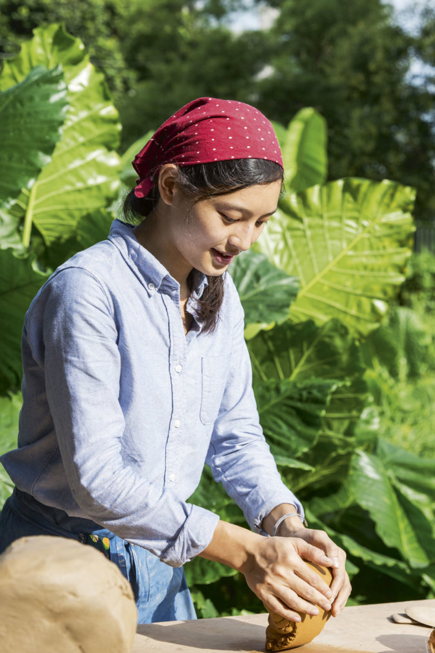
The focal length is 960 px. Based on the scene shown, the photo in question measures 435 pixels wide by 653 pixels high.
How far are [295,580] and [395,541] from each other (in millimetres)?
1424

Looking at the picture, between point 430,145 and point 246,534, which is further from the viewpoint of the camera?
point 430,145

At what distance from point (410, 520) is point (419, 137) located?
959 cm

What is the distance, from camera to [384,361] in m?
4.37

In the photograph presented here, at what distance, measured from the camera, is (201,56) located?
13.8m

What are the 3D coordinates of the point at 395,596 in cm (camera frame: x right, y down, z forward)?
(50, 75, 274)

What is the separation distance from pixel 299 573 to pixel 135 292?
0.42 m

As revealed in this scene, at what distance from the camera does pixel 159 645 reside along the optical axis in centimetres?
141

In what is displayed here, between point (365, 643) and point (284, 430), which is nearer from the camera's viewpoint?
point (365, 643)

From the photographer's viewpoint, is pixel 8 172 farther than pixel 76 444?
Yes

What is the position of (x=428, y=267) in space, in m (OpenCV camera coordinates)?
(2.47, -0.68, 11.14)

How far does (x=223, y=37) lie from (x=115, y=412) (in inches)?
520

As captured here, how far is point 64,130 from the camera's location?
117 inches

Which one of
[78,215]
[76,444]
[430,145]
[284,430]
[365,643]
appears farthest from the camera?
[430,145]

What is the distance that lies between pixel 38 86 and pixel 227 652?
1.61 m

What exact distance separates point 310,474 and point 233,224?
5.07 ft

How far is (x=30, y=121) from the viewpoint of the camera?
2.47m

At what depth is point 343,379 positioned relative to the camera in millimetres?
2827

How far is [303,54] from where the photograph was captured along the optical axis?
44.7 ft

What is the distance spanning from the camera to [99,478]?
1.20 m

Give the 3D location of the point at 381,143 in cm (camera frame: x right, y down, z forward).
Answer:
(204, -228, 1174)

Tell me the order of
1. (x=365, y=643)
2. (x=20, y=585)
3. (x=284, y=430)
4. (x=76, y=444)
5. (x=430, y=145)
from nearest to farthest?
(x=20, y=585) < (x=76, y=444) < (x=365, y=643) < (x=284, y=430) < (x=430, y=145)

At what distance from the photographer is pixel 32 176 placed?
96.0 inches
